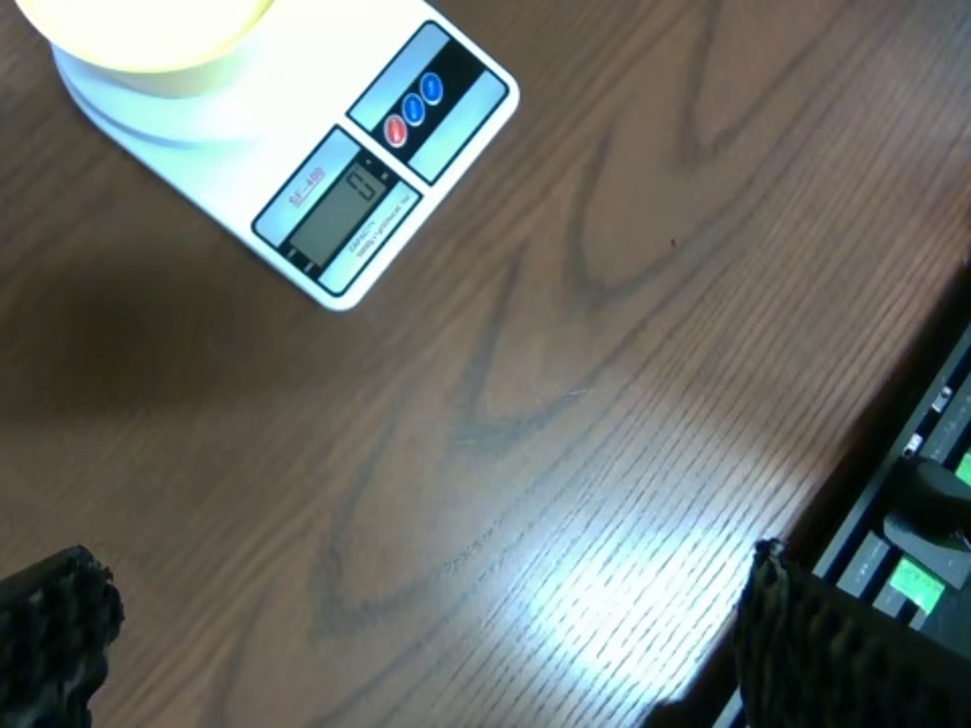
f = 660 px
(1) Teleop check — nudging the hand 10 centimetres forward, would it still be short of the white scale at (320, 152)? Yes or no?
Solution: yes
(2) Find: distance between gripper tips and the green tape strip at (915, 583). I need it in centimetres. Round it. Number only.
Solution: 34
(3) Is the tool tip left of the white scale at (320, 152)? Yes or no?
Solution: no
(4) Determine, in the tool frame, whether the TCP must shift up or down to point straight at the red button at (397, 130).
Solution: up
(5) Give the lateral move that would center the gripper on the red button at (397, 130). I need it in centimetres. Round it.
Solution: left 2
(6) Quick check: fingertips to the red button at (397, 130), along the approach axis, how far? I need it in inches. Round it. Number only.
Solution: 11
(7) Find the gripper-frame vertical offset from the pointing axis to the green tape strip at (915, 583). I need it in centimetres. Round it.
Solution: down 17
